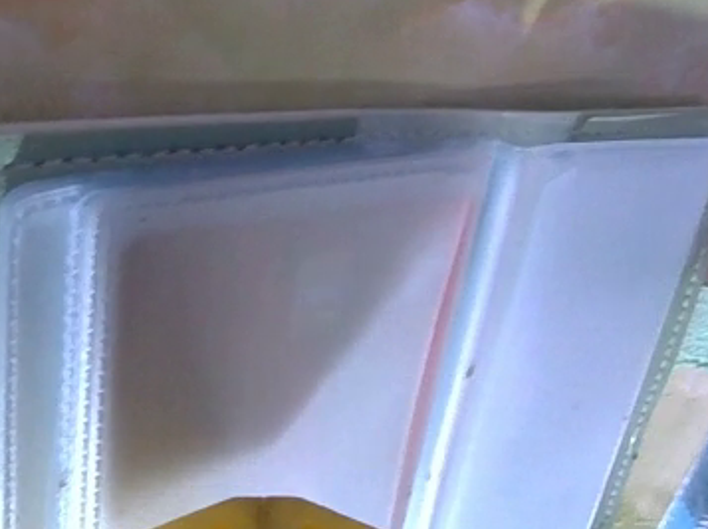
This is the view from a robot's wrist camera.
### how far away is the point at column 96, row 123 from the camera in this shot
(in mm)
75

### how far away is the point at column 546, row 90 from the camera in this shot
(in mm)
126

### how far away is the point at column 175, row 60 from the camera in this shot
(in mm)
82

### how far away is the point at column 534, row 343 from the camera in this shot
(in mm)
137

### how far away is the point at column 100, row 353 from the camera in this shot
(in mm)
78

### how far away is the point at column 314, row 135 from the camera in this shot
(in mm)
92

